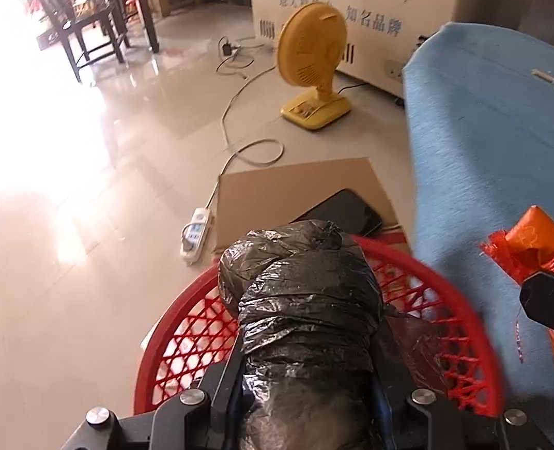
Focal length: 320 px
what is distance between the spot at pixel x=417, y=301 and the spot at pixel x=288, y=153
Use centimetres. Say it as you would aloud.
Ninety-one centimetres.
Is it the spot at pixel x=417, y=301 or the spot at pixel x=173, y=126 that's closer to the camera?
The spot at pixel x=417, y=301.
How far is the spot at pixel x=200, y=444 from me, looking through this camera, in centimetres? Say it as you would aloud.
Six centimetres.
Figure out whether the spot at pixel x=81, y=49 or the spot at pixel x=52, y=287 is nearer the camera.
The spot at pixel x=52, y=287.
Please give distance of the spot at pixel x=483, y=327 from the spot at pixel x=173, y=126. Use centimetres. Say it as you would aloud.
One hundred thirty-two centimetres.
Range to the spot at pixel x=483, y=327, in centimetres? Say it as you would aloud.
Eighteen centimetres.
